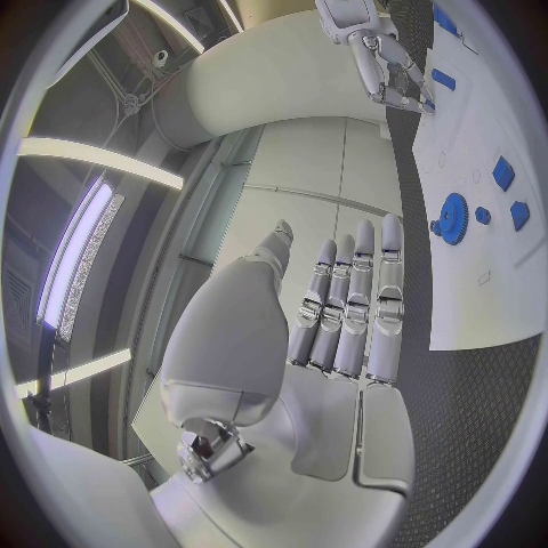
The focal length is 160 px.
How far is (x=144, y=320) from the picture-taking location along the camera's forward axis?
4.248 ft

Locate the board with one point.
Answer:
[480, 287]

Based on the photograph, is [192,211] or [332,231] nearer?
[332,231]

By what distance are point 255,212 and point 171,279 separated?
116.7 centimetres

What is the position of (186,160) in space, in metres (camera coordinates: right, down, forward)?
(-1.192, -1.222, 1.649)

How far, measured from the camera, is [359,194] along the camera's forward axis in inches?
40.47

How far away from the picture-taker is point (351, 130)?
113.5cm

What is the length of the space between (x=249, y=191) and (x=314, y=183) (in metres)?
0.56

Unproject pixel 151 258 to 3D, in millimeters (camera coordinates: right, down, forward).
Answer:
(-1234, -134, 1238)

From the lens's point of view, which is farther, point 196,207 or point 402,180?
point 196,207

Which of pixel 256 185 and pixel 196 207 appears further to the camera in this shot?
pixel 196 207

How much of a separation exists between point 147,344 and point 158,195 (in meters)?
1.34

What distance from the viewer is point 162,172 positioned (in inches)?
40.50

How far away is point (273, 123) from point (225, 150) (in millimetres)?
881

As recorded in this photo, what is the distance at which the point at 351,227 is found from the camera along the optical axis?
3.269ft

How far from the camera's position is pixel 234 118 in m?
1.25

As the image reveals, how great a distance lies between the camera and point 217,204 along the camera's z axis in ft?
5.73

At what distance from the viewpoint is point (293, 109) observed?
3.703 ft
